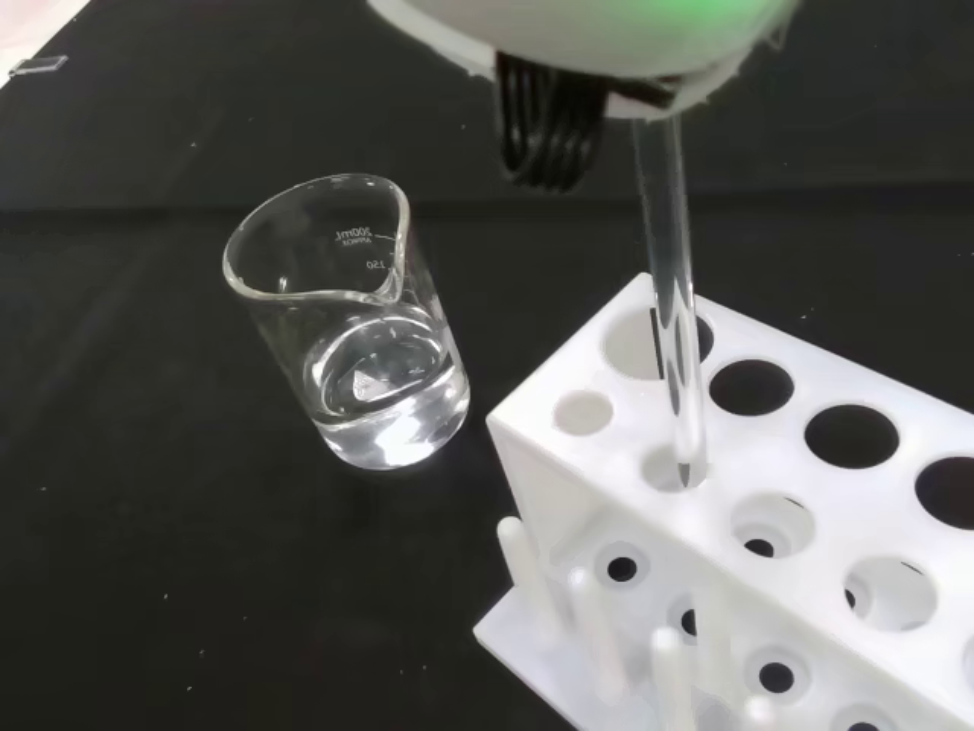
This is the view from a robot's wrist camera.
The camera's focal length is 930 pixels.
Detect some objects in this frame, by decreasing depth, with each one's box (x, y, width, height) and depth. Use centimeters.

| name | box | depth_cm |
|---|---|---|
| clear glass beaker | [224, 174, 245, 295] | 37.0 |
| white plastic test tube rack | [475, 276, 499, 455] | 20.5 |

